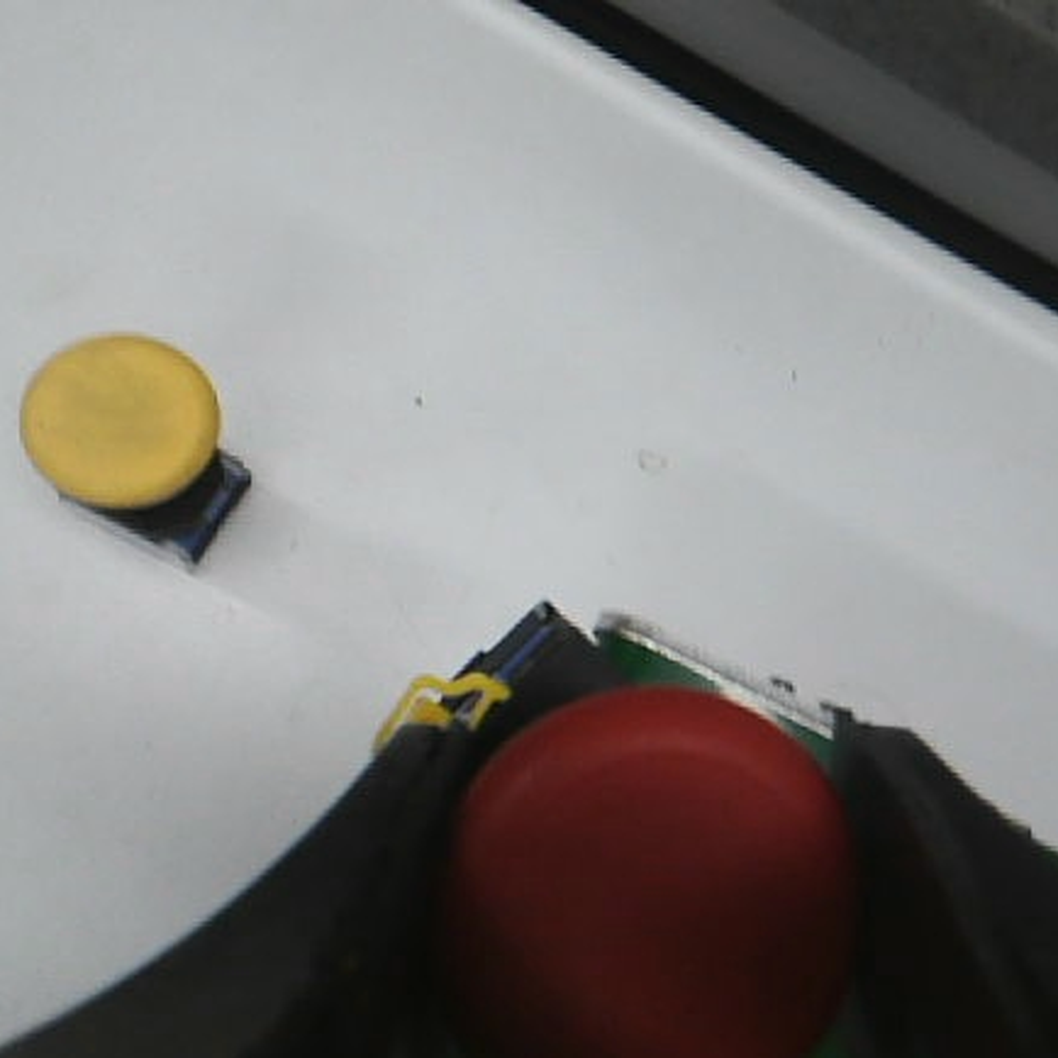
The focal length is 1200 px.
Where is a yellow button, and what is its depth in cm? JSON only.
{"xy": [118, 425], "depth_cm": 24.3}
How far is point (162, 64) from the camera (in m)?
0.339
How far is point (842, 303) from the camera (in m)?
0.379
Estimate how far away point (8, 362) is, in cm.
31.1
